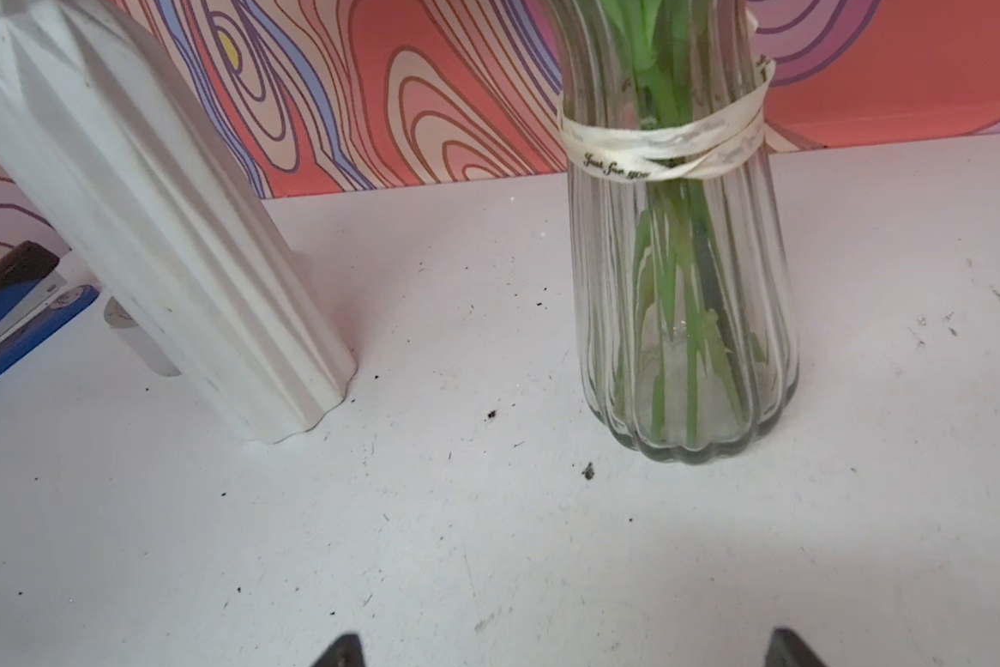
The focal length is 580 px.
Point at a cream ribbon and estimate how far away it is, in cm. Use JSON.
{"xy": [714, 142], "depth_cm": 18.4}
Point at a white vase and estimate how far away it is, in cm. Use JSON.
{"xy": [75, 100], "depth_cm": 22.0}
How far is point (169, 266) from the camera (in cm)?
25.6
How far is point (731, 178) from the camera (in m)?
0.199
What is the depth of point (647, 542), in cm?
24.9
